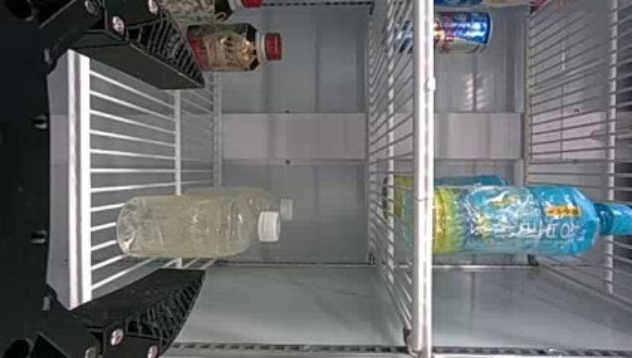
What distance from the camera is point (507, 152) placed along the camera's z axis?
1.908 feet

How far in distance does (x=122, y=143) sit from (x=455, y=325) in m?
0.600

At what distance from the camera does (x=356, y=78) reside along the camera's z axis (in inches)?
23.99

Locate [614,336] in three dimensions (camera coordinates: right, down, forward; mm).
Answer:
(298, 161, 328)

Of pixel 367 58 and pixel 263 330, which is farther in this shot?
pixel 367 58

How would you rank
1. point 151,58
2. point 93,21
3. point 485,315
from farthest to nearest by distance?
point 485,315
point 151,58
point 93,21

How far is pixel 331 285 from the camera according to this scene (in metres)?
0.476

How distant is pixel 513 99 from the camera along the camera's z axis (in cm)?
59.9

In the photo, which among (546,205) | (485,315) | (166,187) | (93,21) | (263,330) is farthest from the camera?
(166,187)

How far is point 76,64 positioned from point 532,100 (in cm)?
66.0

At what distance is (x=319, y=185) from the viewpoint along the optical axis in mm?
619

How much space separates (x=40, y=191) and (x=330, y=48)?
58.6cm

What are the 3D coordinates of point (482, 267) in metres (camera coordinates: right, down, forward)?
(0.285, 0.160, 0.570)

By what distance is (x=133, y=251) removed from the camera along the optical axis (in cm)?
31.5

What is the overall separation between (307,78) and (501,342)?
50.2 centimetres

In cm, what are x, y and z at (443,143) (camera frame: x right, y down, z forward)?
(22.1, -6.1, 58.5)

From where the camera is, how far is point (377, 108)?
57.6 cm

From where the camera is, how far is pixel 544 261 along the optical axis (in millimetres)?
559

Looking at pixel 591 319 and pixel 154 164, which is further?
pixel 154 164

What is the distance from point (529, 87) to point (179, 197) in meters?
0.595

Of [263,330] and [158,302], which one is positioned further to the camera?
[263,330]

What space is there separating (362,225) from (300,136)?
20.6cm

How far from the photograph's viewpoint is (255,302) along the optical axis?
41.8 cm
